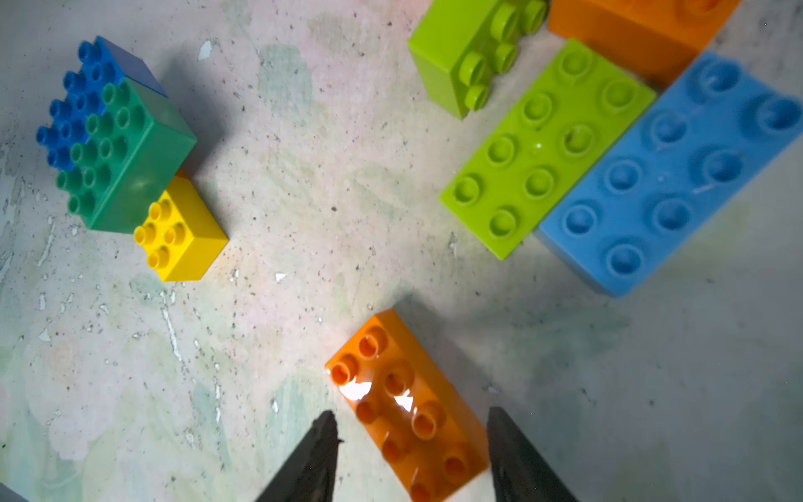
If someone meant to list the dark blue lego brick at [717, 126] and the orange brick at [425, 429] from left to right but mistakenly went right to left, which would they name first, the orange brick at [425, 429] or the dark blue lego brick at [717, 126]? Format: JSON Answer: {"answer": "the dark blue lego brick"}
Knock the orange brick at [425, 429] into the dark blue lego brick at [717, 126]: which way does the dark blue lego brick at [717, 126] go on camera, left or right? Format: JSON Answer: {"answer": "right"}
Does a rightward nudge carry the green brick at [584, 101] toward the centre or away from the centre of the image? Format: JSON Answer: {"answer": "away from the centre"}
